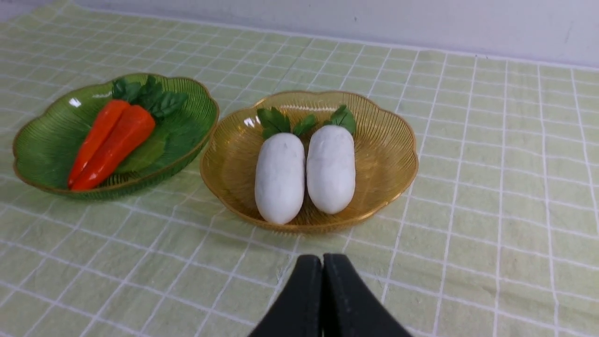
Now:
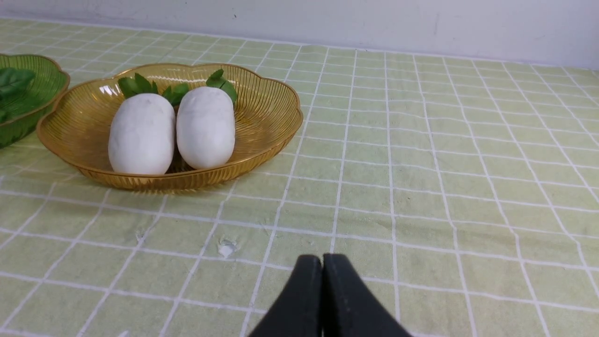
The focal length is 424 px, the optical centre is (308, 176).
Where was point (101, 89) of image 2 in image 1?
[245, 121]
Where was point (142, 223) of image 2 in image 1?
[281, 261]
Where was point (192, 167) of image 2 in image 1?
[319, 211]
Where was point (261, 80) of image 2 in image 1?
[379, 112]
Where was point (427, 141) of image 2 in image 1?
[542, 188]
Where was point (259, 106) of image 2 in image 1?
[375, 137]
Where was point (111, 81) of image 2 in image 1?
[251, 111]
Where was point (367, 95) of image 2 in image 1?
[483, 122]
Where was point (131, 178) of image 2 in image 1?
[273, 226]
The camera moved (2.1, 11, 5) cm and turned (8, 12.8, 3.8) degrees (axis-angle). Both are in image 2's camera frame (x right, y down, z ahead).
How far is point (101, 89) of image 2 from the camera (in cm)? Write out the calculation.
Same point in image 1: (245, 121)
Lens distortion: small
Without the rotation = (245, 121) rotated by (-8, -12.8, -3.8) degrees = (142, 187)
Disparity in y = 187 - 89 = 98 px
Pixels from centre = 187 - 176 = 11 px
Depth = (focal length × move down - pixels from centre × move ahead) / disparity = (424 × 11 - 11 × 5) / 98 = (4664 - 55) / 98 = 4609 / 98 = 47.0 cm
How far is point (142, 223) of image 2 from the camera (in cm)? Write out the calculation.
Same point in image 1: (281, 261)
Lens distortion: small
Without the rotation = (281, 261) rotated by (-8, -12.8, -3.8) degrees = (188, 335)
Disparity in y = 335 - 223 = 112 px
Pixels from centre = 335 - 176 = 159 px
Depth = (focal length × move down - pixels from centre × move ahead) / disparity = (424 × 11 - 159 × 5) / 112 = (4664 - 795) / 112 = 3869 / 112 = 34.5 cm
